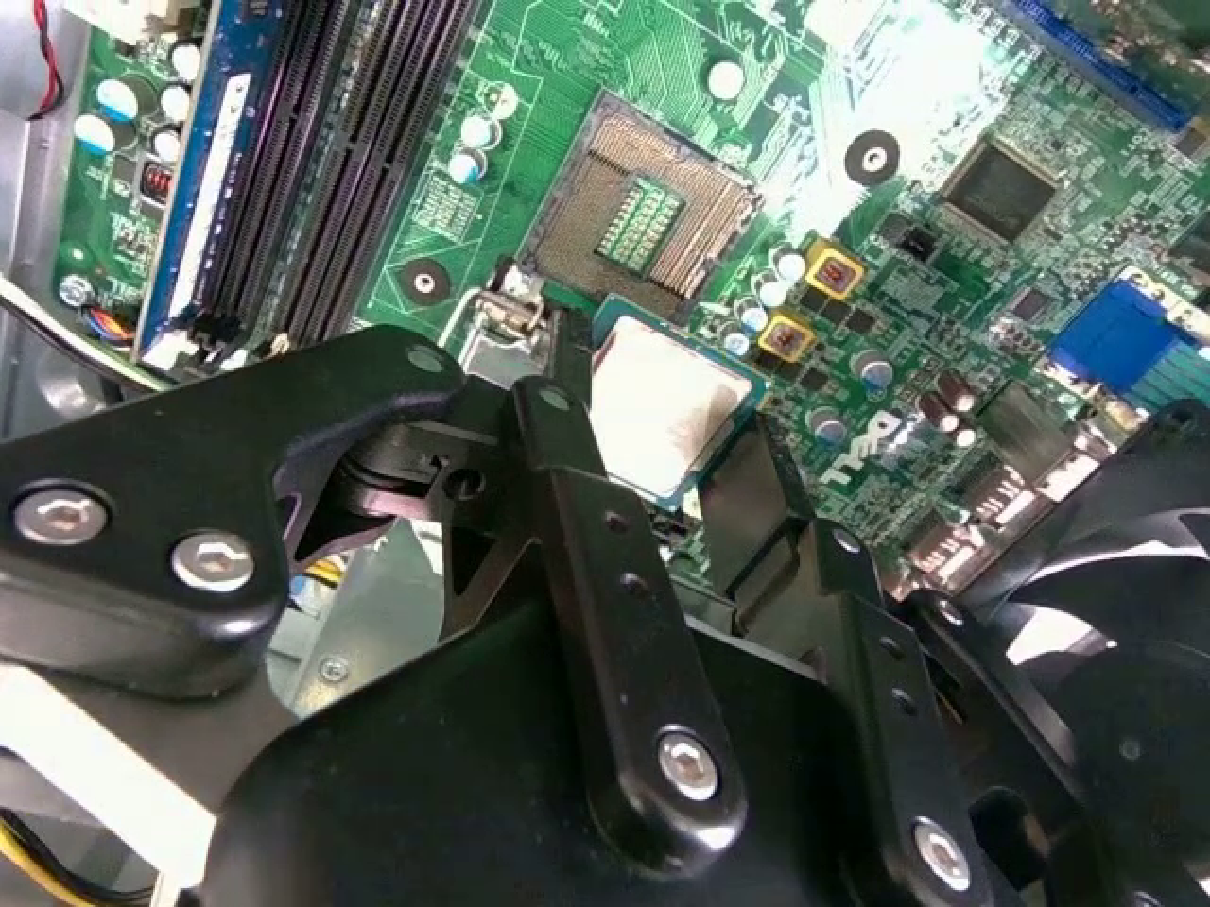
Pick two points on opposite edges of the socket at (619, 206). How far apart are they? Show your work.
True size ~ 4.0 cm
Edge pixels: (559, 176), (719, 256)
Apparent size = sqrt((719 - 559)**2 + (256 - 176)**2) = 179 px
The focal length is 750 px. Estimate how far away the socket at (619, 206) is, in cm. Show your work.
Depth = focal length * true size / apparent size = 750 * 4.0 / 179 = 16.8 cm
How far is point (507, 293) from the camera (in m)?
0.179
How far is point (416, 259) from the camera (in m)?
0.177
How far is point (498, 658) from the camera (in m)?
0.071
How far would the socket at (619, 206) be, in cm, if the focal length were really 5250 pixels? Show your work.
Depth = focal length * true size / apparent size = 5250 * 4.0 / 179 = 117.3 cm
